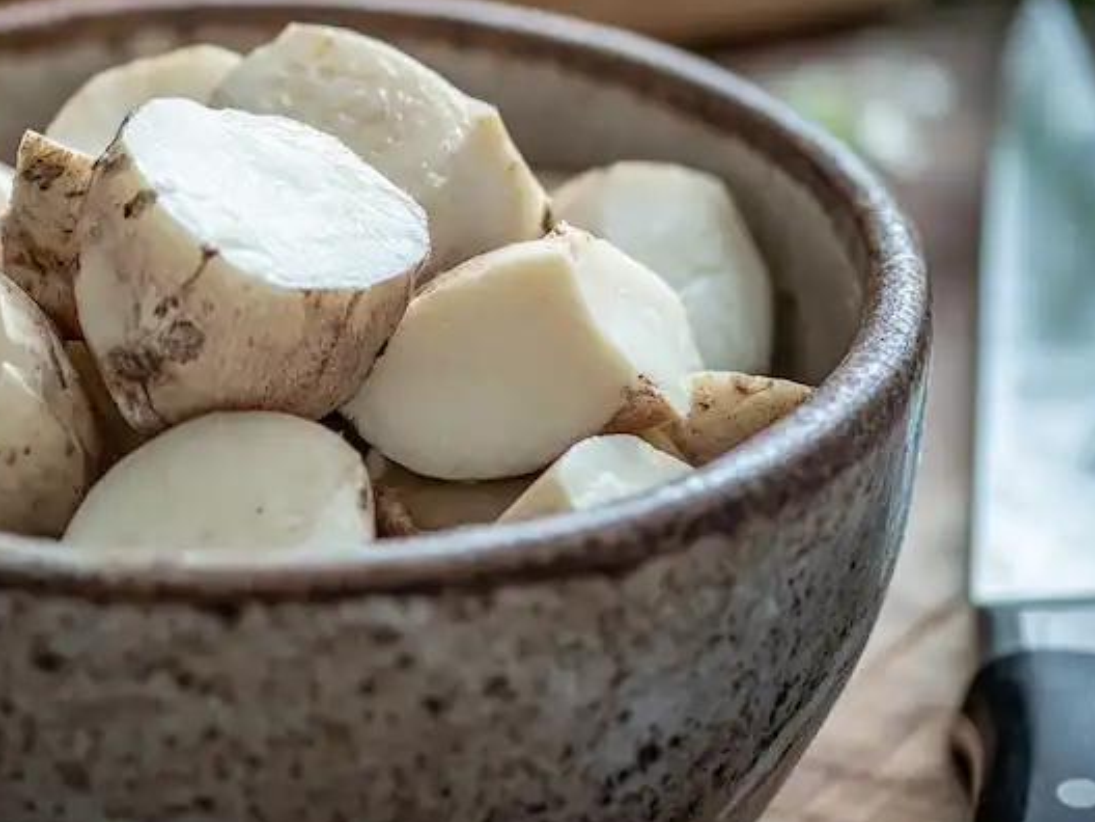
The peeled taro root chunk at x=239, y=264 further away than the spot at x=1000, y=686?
No
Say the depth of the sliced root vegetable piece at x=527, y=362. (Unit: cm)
Approximately 40.6 centimetres
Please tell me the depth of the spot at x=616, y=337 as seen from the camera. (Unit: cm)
Approximately 40.9 centimetres
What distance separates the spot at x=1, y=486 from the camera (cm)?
Approximately 39.5 centimetres
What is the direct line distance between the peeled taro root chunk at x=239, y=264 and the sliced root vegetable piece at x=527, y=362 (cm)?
Approximately 3.8 centimetres
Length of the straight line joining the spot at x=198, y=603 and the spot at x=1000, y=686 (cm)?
Approximately 14.3 centimetres
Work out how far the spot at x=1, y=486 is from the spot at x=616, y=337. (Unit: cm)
Approximately 7.4 centimetres
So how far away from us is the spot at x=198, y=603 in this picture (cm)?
Approximately 35.9 centimetres
